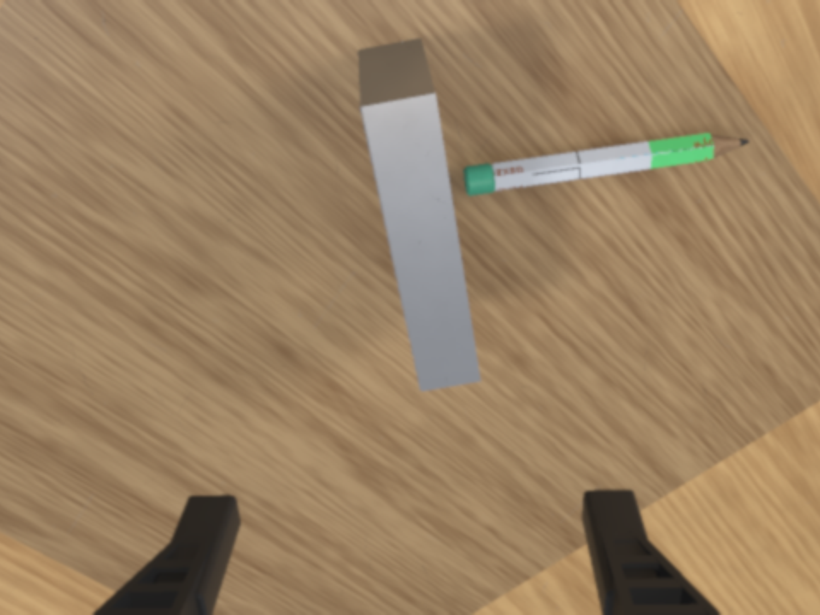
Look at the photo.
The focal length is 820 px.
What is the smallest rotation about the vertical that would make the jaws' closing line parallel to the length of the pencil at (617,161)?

4 deg

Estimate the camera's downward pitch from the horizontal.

56 deg

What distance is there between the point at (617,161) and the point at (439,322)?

8.6 cm

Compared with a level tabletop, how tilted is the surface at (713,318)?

0 deg

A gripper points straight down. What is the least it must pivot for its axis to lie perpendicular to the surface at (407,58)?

90 deg

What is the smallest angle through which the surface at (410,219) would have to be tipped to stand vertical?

90 deg

